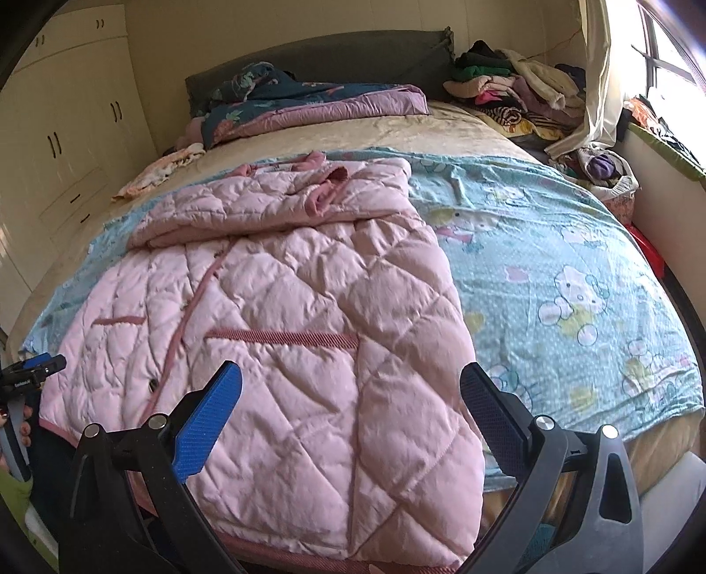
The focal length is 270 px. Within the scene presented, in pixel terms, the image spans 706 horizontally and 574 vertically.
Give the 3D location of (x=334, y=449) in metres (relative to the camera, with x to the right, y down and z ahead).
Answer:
(-0.010, 0.101, 0.151)

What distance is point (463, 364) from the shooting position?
0.17 m

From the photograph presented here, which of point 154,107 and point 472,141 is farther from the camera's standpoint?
point 154,107

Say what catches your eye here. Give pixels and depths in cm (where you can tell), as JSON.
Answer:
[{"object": "bed", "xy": [397, 128], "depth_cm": 85.3}, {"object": "grey headboard", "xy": [336, 58], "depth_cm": 140.7}, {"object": "dark floral quilt", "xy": [309, 99], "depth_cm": 112.5}, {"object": "light blue cartoon-print sheet", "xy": [565, 265], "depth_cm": 26.2}, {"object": "bright window", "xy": [671, 53]}]

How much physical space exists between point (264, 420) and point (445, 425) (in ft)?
0.39

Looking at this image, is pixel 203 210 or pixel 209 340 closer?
pixel 209 340

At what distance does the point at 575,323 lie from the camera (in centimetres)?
20.6

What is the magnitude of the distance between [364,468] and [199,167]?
1.16 metres

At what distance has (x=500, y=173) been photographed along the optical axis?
1.488 ft

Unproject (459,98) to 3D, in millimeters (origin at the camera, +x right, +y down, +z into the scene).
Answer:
(714, -1259, 1349)

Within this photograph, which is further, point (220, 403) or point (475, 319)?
point (475, 319)

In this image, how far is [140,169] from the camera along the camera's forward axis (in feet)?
6.23

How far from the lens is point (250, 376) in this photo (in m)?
0.19

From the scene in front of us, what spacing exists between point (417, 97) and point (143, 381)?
142.0cm

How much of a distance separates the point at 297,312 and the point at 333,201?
0.18m

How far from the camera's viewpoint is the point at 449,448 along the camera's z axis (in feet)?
0.45

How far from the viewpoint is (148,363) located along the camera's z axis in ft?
0.67

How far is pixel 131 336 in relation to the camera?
0.742 ft
